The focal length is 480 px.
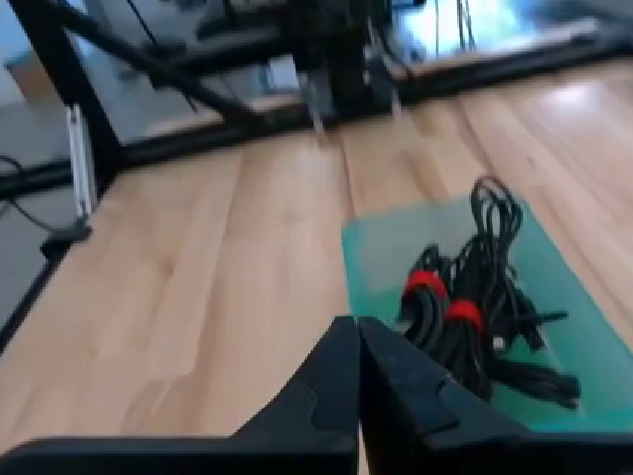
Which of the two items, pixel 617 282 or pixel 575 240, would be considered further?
pixel 575 240

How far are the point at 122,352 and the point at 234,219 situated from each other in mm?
191

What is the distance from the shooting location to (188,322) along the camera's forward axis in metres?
0.408

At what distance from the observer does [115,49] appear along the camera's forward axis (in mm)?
658

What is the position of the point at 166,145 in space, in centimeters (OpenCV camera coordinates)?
(-22.5, -13.8, 72.8)

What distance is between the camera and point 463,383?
0.250m

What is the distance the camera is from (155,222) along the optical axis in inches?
22.34

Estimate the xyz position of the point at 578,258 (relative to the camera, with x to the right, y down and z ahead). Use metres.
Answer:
(0.203, 0.016, 0.372)

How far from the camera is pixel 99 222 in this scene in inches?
23.65

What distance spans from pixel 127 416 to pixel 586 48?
0.722 meters

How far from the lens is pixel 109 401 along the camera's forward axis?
1.167 feet

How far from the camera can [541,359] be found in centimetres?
27.7

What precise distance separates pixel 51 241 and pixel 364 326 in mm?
577

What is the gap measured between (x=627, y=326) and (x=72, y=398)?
40.1 centimetres

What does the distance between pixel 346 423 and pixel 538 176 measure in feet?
1.540

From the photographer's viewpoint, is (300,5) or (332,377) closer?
(332,377)

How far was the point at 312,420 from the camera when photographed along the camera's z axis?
6.0 cm

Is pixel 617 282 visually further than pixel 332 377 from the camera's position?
Yes

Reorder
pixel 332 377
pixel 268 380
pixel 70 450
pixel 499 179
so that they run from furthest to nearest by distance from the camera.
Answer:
pixel 499 179, pixel 268 380, pixel 332 377, pixel 70 450

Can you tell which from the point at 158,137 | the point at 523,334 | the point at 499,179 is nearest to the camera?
the point at 523,334

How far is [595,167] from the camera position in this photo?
46.3 centimetres

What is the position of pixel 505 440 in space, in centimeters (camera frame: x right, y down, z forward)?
(1.6, 1.8, 4.1)

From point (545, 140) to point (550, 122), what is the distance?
4.7cm
